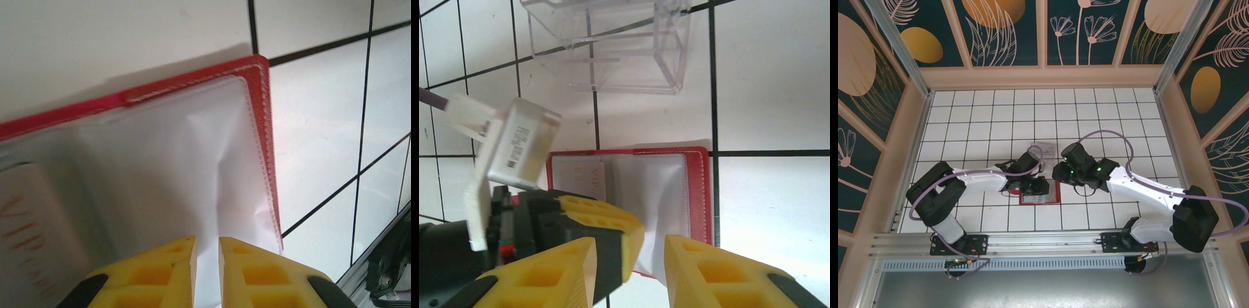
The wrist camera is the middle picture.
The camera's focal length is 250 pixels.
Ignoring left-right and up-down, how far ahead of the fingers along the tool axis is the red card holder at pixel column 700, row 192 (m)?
0.080 meters

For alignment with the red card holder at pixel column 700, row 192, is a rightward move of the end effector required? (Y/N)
Y

